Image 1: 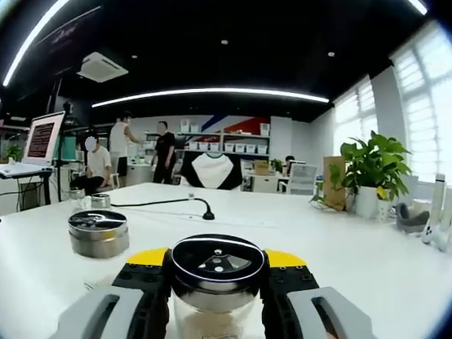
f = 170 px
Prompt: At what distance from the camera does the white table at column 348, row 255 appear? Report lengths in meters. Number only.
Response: 0.27

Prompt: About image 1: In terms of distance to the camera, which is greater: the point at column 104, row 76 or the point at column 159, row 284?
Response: point at column 104, row 76

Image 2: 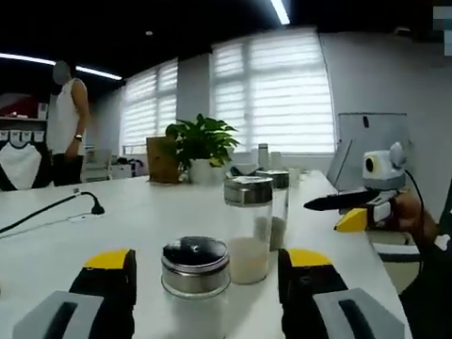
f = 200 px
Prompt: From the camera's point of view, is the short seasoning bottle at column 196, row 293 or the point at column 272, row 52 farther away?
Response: point at column 272, row 52

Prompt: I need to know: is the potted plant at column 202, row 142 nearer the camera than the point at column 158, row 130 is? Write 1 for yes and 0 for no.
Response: 1

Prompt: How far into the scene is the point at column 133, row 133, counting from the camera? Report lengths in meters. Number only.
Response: 3.61

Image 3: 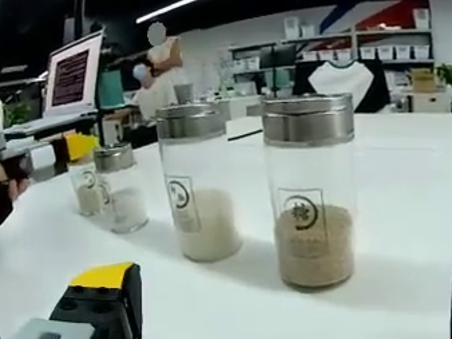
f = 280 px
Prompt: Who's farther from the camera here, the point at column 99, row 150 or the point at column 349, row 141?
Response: point at column 99, row 150

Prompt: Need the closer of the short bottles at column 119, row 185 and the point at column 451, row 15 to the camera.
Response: short bottles at column 119, row 185

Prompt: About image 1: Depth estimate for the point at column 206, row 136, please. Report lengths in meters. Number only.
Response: 5.11

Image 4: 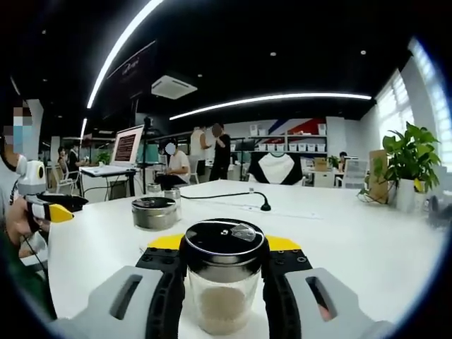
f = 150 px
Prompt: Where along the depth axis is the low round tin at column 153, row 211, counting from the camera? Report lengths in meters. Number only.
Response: 0.13

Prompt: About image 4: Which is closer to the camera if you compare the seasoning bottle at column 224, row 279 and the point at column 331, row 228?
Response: seasoning bottle at column 224, row 279

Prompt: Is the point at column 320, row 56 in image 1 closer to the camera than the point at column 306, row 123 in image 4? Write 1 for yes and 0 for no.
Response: 1

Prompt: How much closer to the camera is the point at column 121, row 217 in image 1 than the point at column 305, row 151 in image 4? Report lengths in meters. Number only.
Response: 4.01

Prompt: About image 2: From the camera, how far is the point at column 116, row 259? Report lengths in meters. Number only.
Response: 0.08

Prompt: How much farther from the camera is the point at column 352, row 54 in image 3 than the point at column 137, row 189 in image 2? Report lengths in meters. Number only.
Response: 3.42

